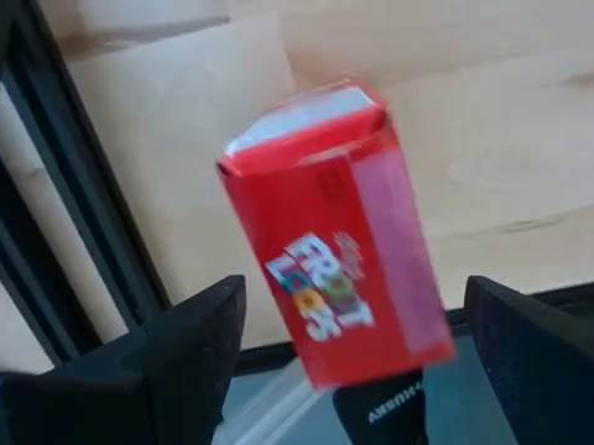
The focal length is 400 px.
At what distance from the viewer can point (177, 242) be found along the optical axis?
0.243 metres

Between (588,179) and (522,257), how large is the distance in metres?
0.057

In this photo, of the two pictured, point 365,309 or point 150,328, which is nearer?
point 150,328

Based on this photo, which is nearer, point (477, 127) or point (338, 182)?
point (338, 182)

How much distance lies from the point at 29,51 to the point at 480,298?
0.212 meters

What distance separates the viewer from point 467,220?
0.228 meters

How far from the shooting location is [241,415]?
21.5cm

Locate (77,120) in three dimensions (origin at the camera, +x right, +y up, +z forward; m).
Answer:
(-0.110, 0.051, 0.208)

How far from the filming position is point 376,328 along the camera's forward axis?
108mm

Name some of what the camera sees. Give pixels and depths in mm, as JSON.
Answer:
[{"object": "red cereal box", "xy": [334, 235], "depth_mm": 98}]

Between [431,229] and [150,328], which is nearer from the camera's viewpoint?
[150,328]

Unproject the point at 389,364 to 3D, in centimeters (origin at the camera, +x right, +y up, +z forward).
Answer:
(2.6, -4.0, 11.1)

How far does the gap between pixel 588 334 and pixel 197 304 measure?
0.076 metres

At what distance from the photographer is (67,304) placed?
0.253 meters

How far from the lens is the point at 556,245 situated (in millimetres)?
231

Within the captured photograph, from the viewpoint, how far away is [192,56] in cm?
19.9

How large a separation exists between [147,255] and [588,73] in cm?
26.0

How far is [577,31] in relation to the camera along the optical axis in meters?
0.184
